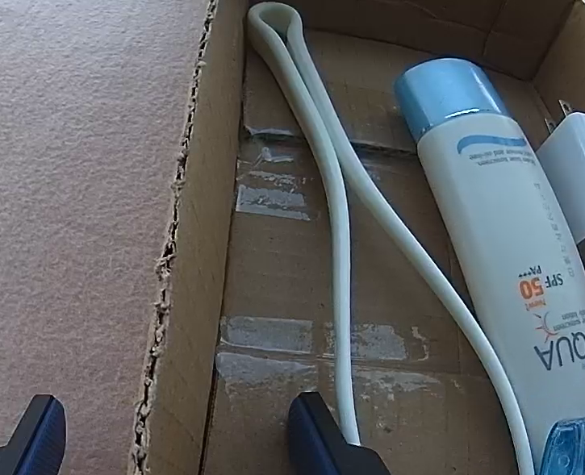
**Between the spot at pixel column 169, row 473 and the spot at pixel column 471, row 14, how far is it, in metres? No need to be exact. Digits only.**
0.23

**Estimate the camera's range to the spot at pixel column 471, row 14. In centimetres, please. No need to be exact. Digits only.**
22

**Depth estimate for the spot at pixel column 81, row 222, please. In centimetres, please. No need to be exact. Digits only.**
15

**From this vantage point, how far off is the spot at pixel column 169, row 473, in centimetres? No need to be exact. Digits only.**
8

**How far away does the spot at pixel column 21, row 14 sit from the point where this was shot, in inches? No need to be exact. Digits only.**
8

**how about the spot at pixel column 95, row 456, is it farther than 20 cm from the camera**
Nope.

